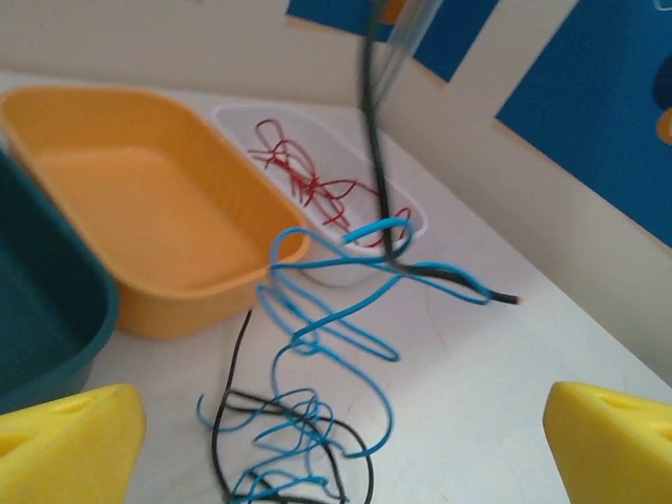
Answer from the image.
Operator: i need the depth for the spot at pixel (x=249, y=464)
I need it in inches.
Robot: The depth is 9.9 inches.
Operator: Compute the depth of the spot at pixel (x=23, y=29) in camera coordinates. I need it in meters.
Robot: Maybe 0.424 meters.
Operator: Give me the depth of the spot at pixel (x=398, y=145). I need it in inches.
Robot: Roughly 30.4 inches from the viewpoint.
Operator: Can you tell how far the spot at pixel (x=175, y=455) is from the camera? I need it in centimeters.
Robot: It's about 23.9 centimeters away.
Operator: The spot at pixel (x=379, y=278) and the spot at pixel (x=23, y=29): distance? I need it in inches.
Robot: ~17.8 inches
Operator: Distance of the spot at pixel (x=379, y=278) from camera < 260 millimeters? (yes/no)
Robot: No
